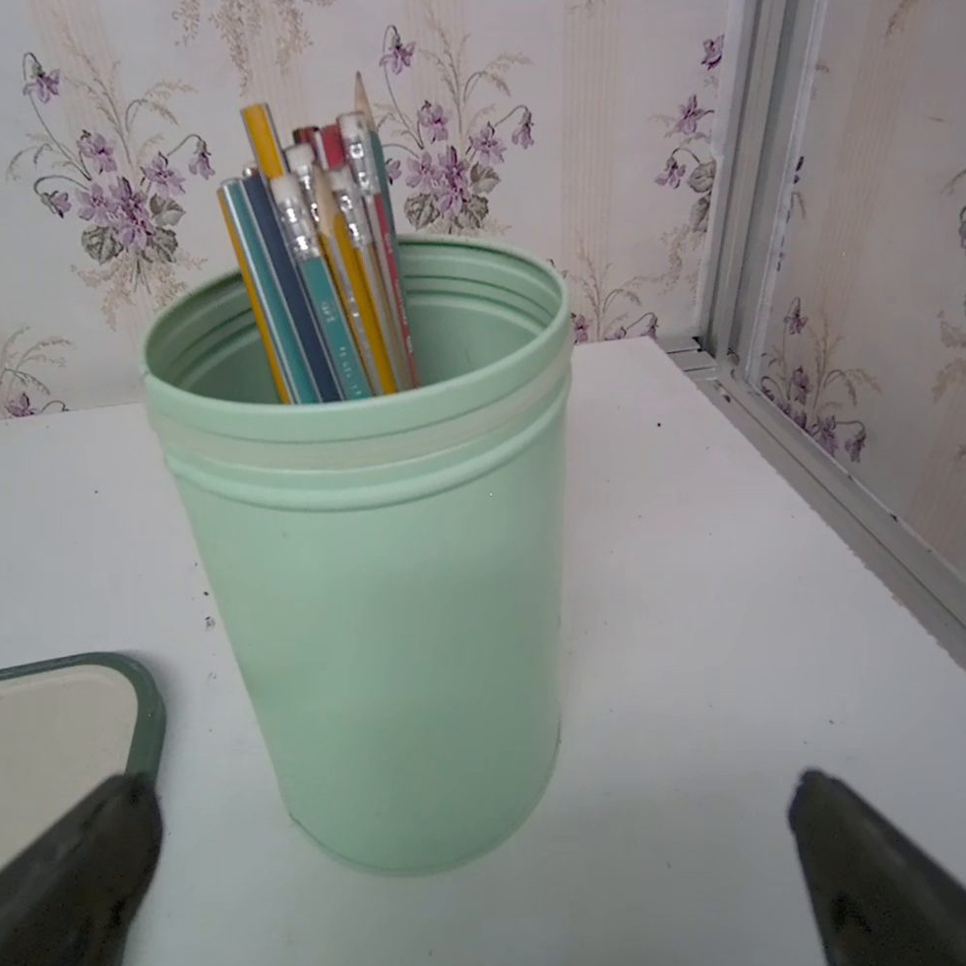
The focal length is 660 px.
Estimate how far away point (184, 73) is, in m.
0.413
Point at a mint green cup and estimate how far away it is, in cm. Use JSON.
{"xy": [377, 517], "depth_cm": 13.9}
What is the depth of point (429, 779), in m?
0.183
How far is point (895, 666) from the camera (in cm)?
25.8
